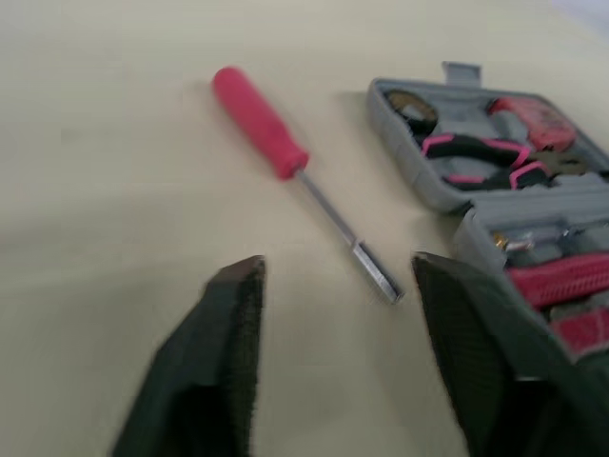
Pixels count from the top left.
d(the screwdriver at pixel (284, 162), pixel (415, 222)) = 7.5cm
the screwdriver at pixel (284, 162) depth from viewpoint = 18.7cm
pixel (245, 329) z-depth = 7.0cm
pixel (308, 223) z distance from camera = 17.8cm
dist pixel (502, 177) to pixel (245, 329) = 20.9cm
